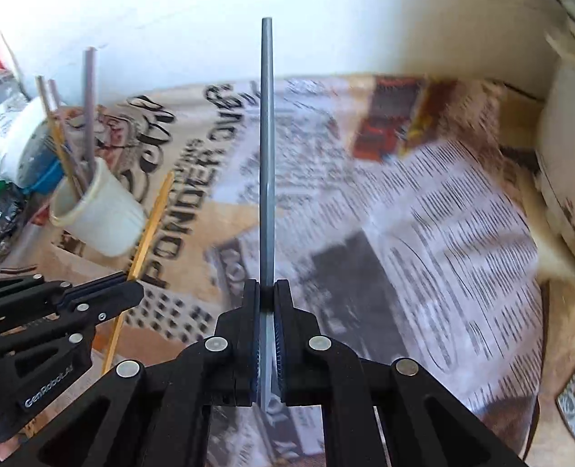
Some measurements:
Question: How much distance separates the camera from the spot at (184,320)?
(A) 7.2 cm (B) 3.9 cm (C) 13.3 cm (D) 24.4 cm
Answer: (D) 24.4 cm

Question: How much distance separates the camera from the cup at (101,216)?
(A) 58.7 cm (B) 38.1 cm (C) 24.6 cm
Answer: (C) 24.6 cm

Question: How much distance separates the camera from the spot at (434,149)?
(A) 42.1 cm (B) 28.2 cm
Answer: (B) 28.2 cm

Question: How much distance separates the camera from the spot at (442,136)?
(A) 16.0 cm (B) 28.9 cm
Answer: (B) 28.9 cm

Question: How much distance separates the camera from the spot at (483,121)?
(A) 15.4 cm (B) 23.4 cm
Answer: (B) 23.4 cm

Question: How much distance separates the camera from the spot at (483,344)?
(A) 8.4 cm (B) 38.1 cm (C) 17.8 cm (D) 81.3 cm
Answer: (C) 17.8 cm

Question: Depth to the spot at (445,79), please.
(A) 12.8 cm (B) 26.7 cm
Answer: (B) 26.7 cm

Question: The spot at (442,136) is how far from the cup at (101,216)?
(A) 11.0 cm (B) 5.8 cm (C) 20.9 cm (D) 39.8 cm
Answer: (D) 39.8 cm

